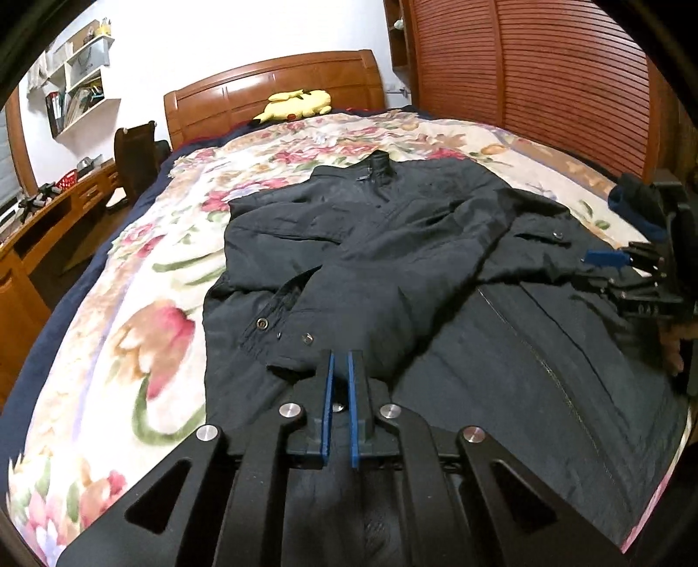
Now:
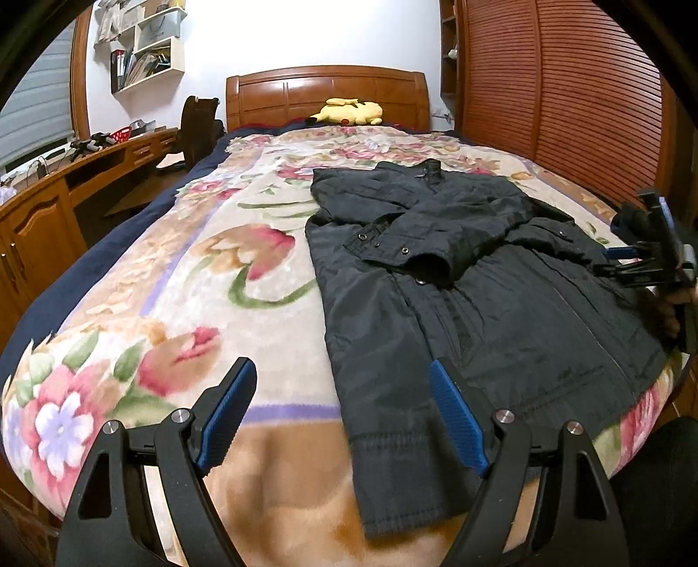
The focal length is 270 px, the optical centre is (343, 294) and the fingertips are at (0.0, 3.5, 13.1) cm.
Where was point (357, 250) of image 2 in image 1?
[255, 349]
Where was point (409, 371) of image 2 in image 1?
out of view
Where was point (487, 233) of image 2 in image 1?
[446, 278]
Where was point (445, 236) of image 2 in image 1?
[368, 312]
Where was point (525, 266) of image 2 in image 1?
[505, 329]
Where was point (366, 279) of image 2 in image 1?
[264, 402]
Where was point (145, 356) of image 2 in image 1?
[81, 499]
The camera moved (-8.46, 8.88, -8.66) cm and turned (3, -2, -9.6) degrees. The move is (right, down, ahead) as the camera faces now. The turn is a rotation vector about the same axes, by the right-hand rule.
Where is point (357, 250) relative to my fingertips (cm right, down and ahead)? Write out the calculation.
Match in image 1: (255, 349)
Lens distortion: small
Without the rotation = (255, 349) rotated by (-3, 2, 9.6) degrees = (255, 348)
Parallax in x = 255 - 357 = -102 px
Pixels from centre = 255 - 343 = -88 px
Depth = (focal length * move right - pixels from centre * move ahead) / parallax = (270 * (-8.46) - (-88) * (-8.66)) / (-102) = (-2284.2 - 762.08) / (-102) = -3046.28 / (-102) = 29.9 cm
Right of the camera = (x - centre x) * depth / focal length = (357 - 343) * 29.9 / 270 = 1.6 cm
Down from the camera = (y - centre y) * depth / focal length = (250 - 294) * 29.9 / 270 = -4.9 cm
Offset = (right, down, depth) - fingertips = (1.6, -4.9, 29.9) - (0.0, 3.5, 13.1) = (1.6, -8.4, 16.8) cm
Is that point where the fingertips would close? no
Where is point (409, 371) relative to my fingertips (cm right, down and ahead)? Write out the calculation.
Match in image 1: out of view, so can't triangulate
Depth ≈ 14.6 cm
Right of the camera ≈ 3.8 cm
Down from the camera ≈ 4.4 cm
Offset = (right, down, depth) - fingertips = (3.8, 4.4, 14.6) - (0.0, 3.5, 13.1) = (3.8, 0.9, 1.5) cm
Is that point where the fingertips would close? maybe
